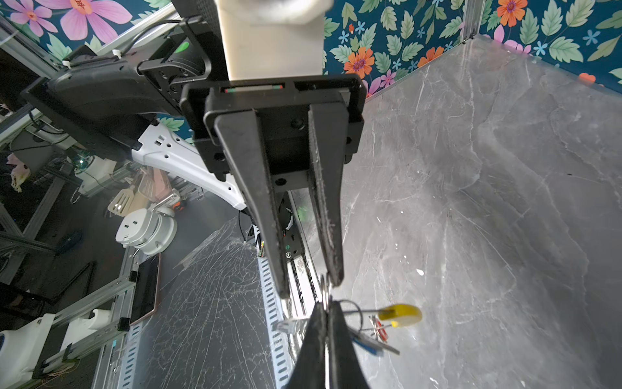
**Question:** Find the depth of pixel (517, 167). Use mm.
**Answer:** 442 millimeters

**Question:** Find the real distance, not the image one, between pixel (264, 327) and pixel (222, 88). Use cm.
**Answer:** 45.9 centimeters

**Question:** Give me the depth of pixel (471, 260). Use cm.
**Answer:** 38.9 centimeters

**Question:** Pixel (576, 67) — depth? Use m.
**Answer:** 0.512 meters

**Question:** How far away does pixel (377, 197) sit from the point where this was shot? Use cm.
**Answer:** 51.4 centimeters

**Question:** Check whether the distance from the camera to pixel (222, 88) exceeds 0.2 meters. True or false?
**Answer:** false

